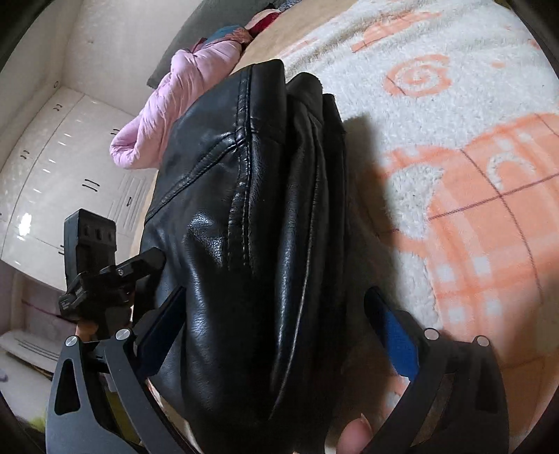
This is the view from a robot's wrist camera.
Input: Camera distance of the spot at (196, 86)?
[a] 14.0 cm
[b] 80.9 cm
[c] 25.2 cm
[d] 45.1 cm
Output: b
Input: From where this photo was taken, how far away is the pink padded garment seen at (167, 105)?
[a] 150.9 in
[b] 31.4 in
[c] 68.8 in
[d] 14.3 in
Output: b
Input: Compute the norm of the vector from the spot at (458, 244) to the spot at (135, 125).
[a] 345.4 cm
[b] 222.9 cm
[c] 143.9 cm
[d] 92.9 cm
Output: c
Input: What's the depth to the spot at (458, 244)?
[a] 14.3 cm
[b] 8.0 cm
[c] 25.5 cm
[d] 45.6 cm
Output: b
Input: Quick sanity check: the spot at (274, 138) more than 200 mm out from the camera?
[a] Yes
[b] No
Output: b
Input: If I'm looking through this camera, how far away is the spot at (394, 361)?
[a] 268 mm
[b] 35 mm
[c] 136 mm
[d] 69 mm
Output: d
